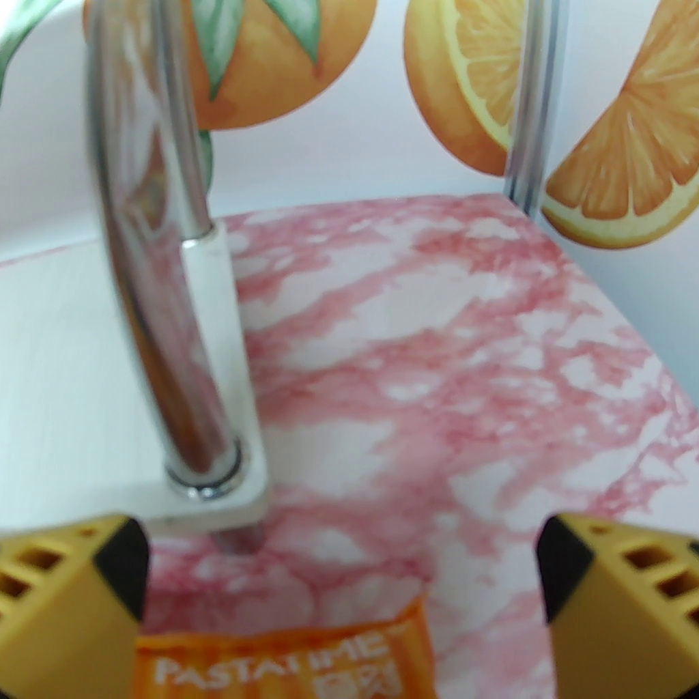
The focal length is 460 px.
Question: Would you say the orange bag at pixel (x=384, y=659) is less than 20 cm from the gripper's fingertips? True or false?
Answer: True.

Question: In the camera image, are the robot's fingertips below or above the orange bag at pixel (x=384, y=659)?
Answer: Above.

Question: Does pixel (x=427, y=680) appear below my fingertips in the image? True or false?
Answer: True.

